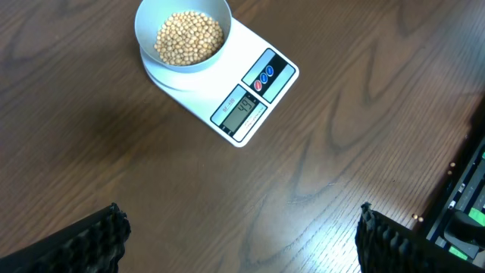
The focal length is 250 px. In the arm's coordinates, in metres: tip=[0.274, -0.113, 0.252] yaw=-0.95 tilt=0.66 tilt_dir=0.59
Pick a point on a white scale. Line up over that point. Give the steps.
White scale: at (231, 94)
Spot straight below the gripper: (239, 197)
Error right in the image ≈ -0.012 m
Error up in the image ≈ 0.144 m
Image right, in the arm's axes = (cos(yaw), sin(yaw)) = (cos(-0.95), sin(-0.95)) = (0.582, -0.813)
Image up, in the arm's axes = (-sin(yaw), cos(yaw)) = (0.813, 0.582)
Move = error right × image right + error up × image up = -0.012 × (0.582, -0.813) + 0.144 × (0.813, 0.582) = (0.110, 0.094) m
New position = tip + move = (0.274, -0.113) + (0.110, 0.094) = (0.384, -0.019) m
Length of the move = √(0.110² + 0.094²) = 0.145 m
Lined up before moving (within 0.02 m)? 0.145 ≥ 0.02, so no
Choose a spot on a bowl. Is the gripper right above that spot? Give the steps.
Bowl: at (145, 19)
Spot straight below the gripper: (239, 197)
Error right in the image ≈ -0.123 m
Error up in the image ≈ 0.224 m
Image right, in the arm's axes = (cos(yaw), sin(yaw)) = (cos(-0.95), sin(-0.95)) = (0.582, -0.813)
Image up, in the arm's axes = (-sin(yaw), cos(yaw)) = (0.813, 0.582)
Move = error right × image right + error up × image up = -0.123 × (0.582, -0.813) + 0.224 × (0.813, 0.582) = (0.111, 0.230) m
New position = tip + move = (0.274, -0.113) + (0.111, 0.230) = (0.385, 0.117) m
Length of the move = √(0.111² + 0.230²) = 0.255 m
Lined up (within 0.02 m)? 0.255 ≥ 0.02, so no
